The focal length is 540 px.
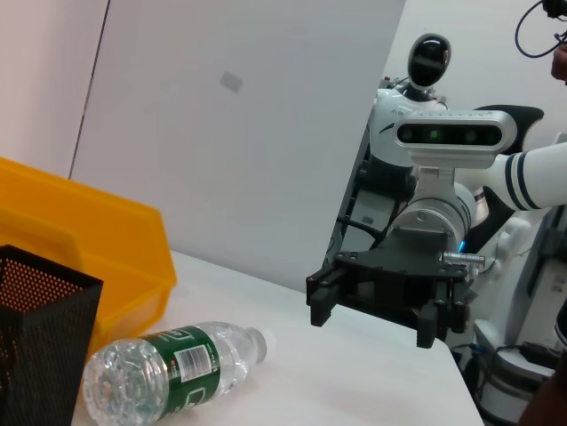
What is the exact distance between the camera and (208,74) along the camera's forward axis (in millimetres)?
757

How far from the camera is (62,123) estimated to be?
2.460ft

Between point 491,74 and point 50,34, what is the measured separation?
2.208 m

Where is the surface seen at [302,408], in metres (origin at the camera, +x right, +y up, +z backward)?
(0.016, -0.168, -0.466)

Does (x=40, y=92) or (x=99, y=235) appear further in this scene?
(x=40, y=92)

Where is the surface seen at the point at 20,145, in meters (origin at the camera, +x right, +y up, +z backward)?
(-0.329, 0.085, -0.681)

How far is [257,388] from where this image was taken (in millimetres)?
478

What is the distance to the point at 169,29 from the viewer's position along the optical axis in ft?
2.464

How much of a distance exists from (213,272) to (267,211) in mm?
117

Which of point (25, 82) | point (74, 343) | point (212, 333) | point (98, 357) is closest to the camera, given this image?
point (74, 343)

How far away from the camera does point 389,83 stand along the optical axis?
7.663 ft

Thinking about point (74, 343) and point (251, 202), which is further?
point (251, 202)

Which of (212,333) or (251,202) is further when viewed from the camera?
(251,202)

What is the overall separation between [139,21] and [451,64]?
6.548 ft

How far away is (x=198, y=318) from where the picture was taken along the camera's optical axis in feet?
1.920

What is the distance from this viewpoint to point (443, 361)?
2.206ft

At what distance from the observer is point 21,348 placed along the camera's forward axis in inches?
10.46

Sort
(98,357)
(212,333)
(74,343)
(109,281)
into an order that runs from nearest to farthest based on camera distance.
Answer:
(74,343), (98,357), (212,333), (109,281)

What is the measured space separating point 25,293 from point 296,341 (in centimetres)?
32.6

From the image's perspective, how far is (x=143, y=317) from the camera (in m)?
0.461

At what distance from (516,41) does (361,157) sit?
0.857m

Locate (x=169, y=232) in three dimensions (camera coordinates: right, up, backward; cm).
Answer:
(-17.0, -2.9, -80.2)

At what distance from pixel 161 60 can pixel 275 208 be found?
262mm
